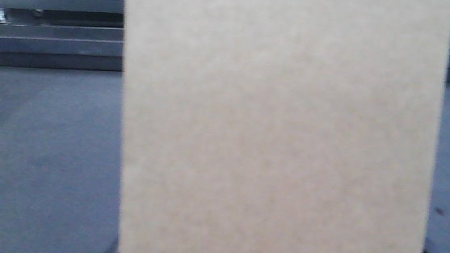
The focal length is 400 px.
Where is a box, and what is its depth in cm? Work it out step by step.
Location: (283, 154)
Endpoints: (122, 149), (434, 157)
Apparent size = sqrt((434 - 122)^2 + (157 - 149)^2) = 312 px
True size ≈ 6.2 cm
Distance = focal length * true size / apparent size = 400 * 6.2 / 312 = 7.9 cm
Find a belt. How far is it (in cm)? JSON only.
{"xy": [57, 162], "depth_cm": 63.1}
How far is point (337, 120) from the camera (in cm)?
7.8
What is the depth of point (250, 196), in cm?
8.0
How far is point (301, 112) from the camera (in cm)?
7.8
